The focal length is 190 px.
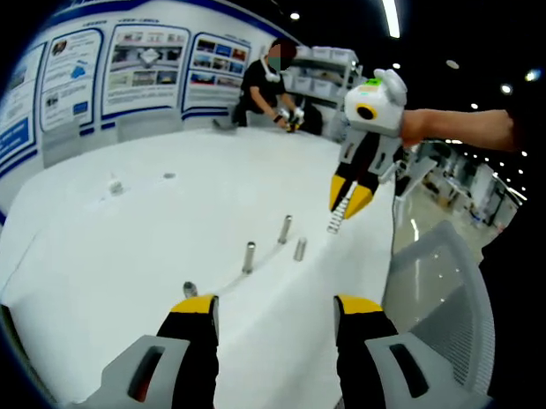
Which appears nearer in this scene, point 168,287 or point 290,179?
point 168,287

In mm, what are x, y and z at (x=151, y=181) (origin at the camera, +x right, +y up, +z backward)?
(-341, 68, -443)

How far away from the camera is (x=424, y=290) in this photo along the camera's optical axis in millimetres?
229

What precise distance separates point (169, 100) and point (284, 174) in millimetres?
1971

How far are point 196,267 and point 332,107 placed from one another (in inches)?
109.87

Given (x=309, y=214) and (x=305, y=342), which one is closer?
(x=305, y=342)

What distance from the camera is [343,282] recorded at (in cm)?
28.7

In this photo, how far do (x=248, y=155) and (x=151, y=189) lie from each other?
1.484 feet

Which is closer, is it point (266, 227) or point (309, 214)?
point (266, 227)

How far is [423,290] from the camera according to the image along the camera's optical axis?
0.23m

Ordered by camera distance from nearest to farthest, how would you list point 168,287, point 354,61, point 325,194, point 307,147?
point 168,287
point 325,194
point 307,147
point 354,61

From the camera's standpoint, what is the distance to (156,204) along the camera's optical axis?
36.2cm

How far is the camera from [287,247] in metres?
0.34

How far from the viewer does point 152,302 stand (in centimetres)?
18.6

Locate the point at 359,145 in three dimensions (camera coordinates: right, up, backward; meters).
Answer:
(0.119, 0.082, -0.230)

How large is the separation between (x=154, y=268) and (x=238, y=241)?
0.16 meters

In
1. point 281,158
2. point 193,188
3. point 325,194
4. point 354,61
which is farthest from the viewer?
point 354,61

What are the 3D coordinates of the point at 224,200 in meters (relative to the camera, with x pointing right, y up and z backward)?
(-0.115, 0.010, -0.434)

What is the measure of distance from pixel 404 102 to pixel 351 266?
294 mm

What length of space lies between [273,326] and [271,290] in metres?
0.06

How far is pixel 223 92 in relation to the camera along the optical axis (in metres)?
2.22

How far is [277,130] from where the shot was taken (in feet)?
5.23

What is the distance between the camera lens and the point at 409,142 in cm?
23.1
